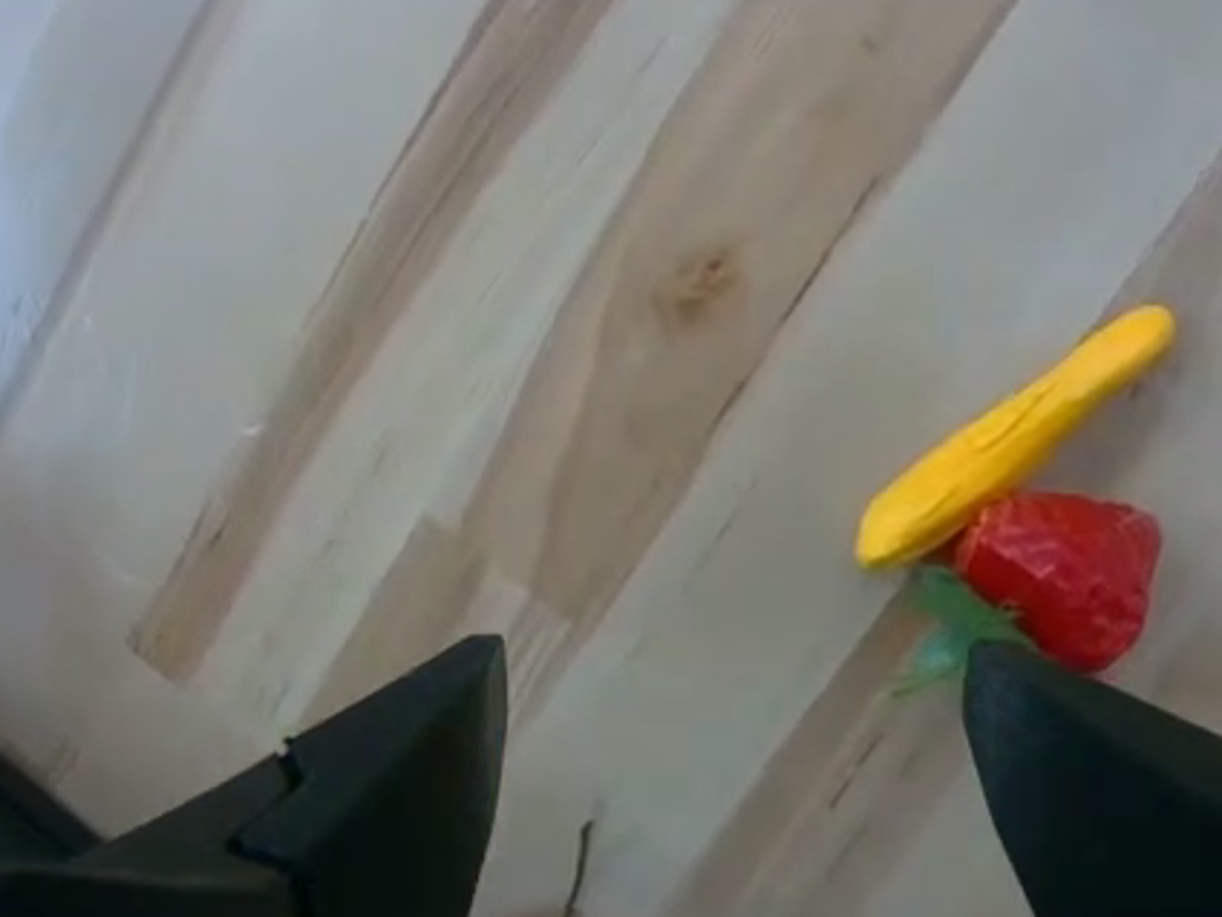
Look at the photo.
Operator: What's the grasp width for the yellow banana, in millimeters? Leave out the unit.
Robot: 13
Operator: Sanity check: how long is the yellow banana really, in millimeters? Leave out the unit.
Robot: 67
Operator: Checking: how far is the yellow banana @ (1013,431) from the strawberry @ (1056,572), in millimeters? Leave out the unit.
Robot: 27
